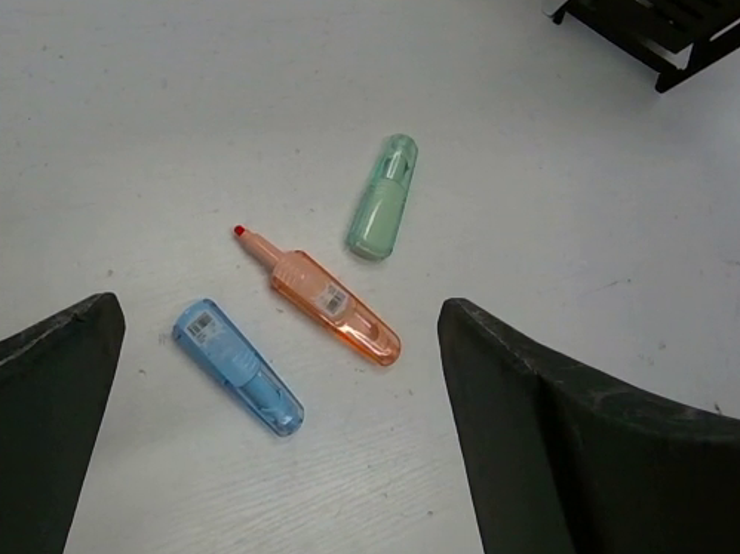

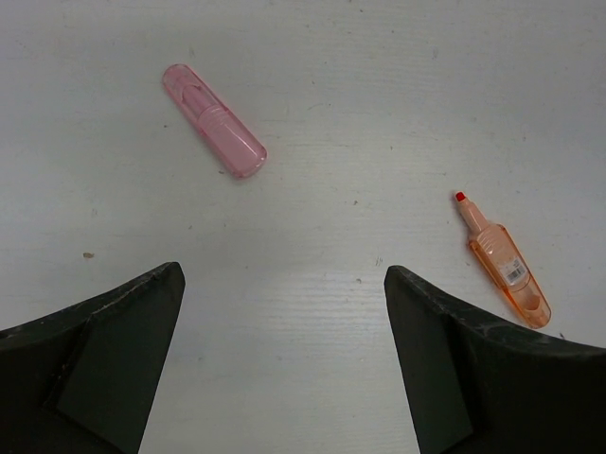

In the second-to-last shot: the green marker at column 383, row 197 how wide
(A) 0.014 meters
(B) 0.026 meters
B
